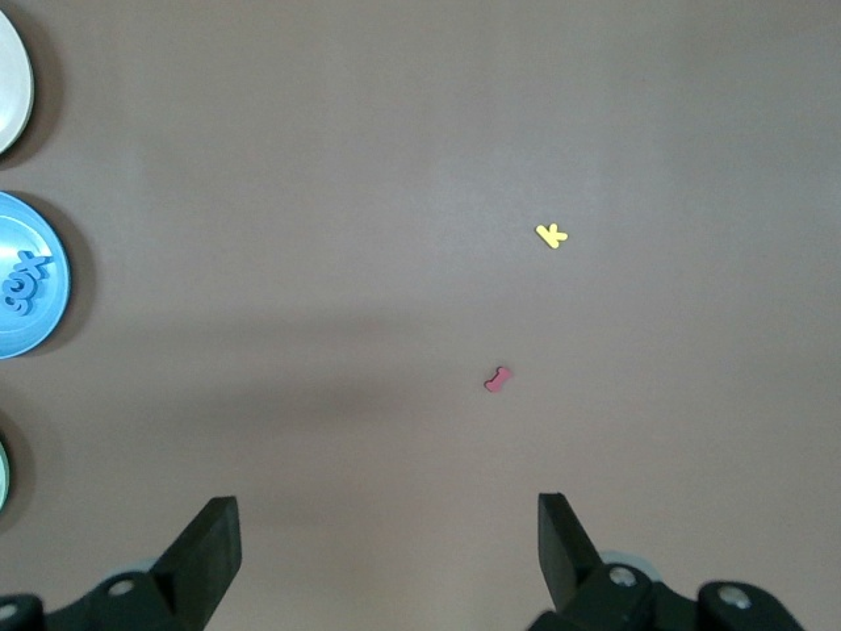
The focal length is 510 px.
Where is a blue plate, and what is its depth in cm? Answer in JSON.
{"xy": [33, 259], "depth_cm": 59.1}
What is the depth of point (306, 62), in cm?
57.3
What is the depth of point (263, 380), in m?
0.618
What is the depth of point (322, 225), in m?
0.596
